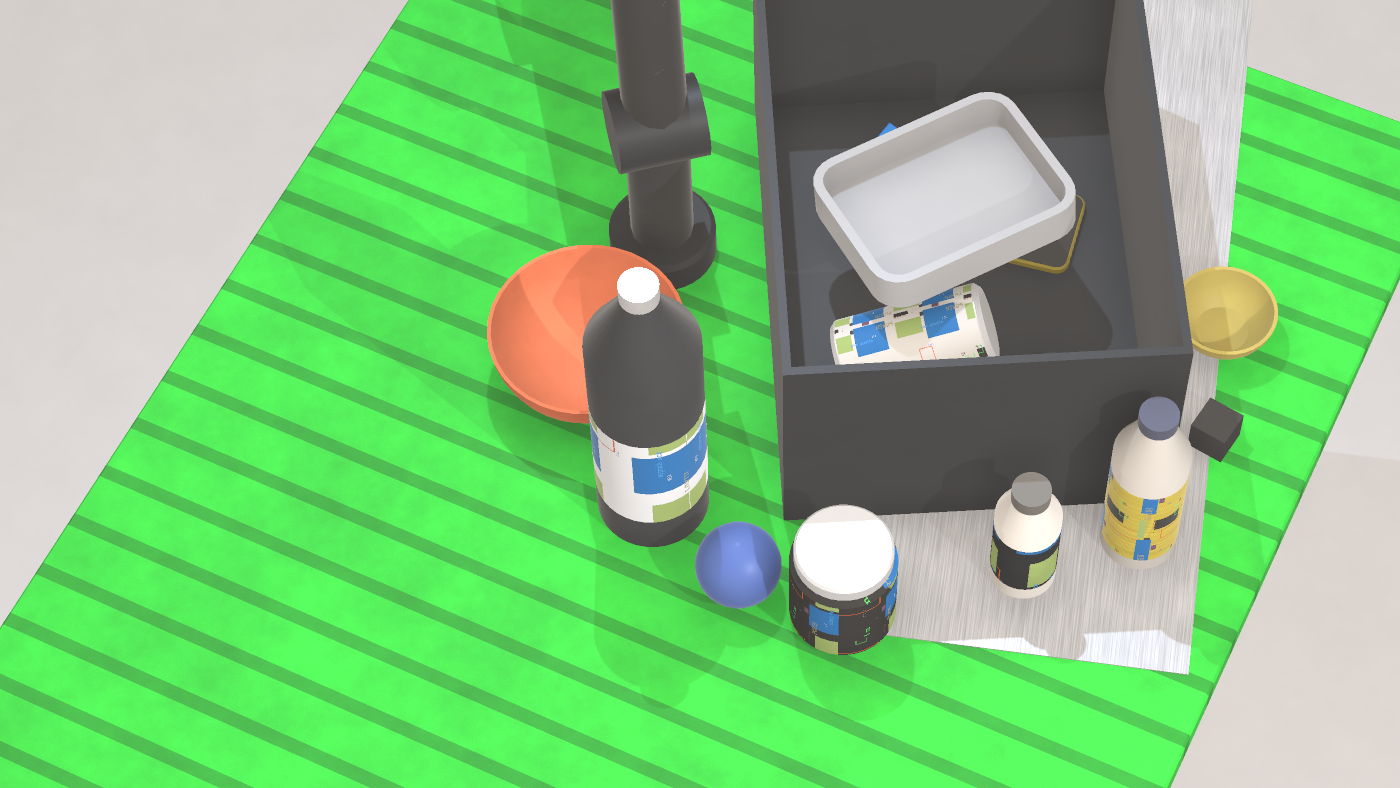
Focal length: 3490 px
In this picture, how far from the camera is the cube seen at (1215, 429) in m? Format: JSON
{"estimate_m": 2.73}
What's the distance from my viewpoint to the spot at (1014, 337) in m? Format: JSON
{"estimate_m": 2.81}
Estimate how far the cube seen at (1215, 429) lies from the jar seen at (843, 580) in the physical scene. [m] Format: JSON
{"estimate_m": 0.35}
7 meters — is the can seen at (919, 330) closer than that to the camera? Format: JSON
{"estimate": true}
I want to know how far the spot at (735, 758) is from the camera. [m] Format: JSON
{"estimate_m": 2.63}
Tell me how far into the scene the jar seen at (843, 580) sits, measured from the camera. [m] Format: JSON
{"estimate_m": 2.59}
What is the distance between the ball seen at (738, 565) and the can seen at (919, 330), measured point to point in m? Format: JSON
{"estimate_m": 0.24}
